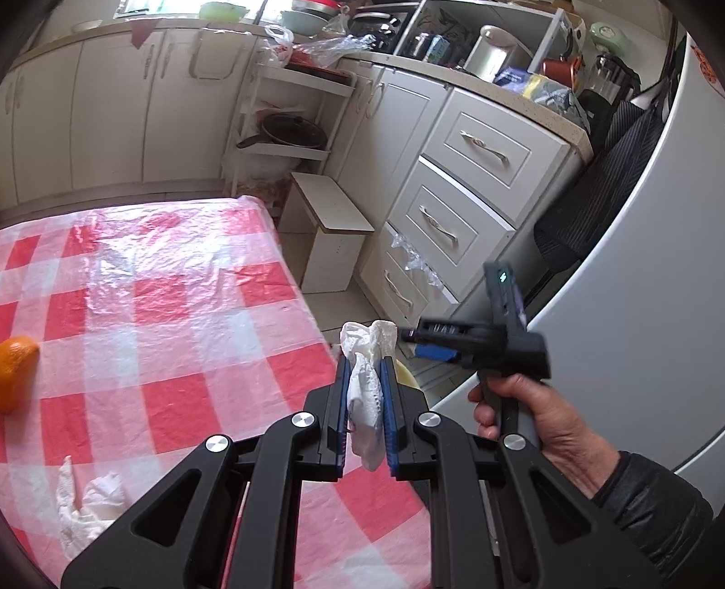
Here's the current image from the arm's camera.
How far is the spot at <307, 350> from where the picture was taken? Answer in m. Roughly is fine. 0.24 m
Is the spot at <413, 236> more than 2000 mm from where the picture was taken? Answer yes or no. No
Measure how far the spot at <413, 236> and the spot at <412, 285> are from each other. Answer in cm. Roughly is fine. 13 cm
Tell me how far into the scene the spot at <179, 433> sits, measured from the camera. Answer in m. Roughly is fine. 0.15 m
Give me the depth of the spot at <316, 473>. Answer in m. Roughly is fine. 0.06 m
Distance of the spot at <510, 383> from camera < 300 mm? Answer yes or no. Yes
